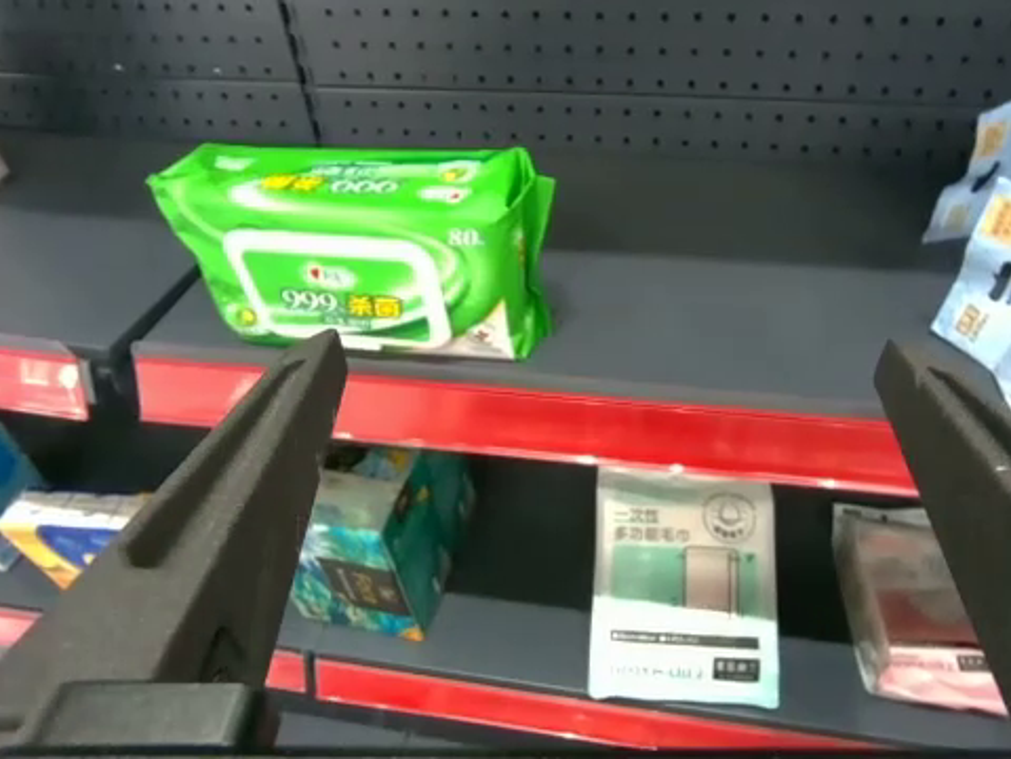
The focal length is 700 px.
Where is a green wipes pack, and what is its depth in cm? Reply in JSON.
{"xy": [357, 249], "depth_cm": 34.6}
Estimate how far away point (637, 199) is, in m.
0.542
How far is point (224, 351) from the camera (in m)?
0.416
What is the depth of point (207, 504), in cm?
9.2
